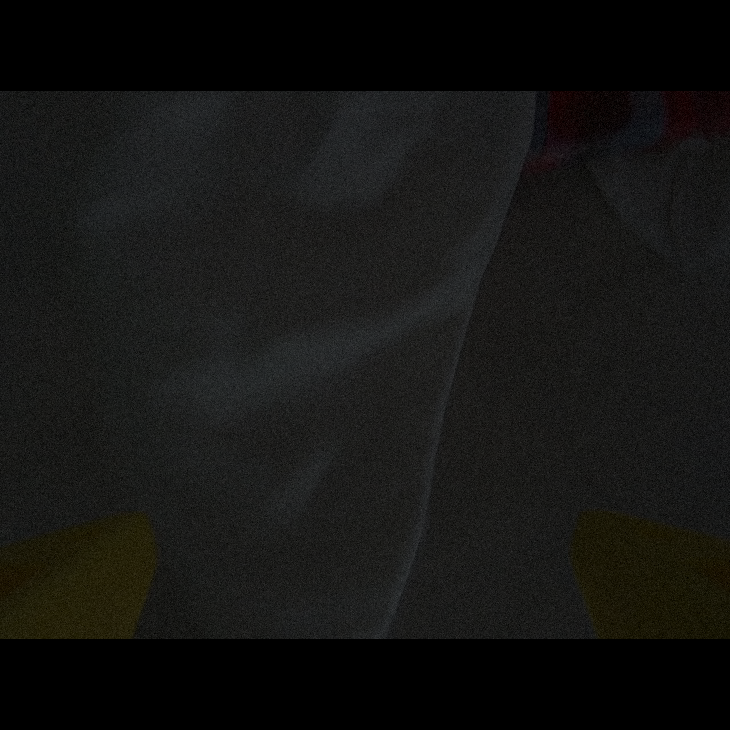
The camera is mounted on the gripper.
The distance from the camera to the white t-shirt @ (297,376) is eighteen centimetres.
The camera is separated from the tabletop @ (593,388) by twenty-one centimetres.
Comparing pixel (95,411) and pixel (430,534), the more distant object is pixel (430,534).
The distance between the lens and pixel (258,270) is eighteen centimetres.
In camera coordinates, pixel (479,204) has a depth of nineteen centimetres.
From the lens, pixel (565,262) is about twenty centimetres away.
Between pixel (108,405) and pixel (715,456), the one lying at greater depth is pixel (715,456).
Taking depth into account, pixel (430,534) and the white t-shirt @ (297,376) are nine centimetres apart.
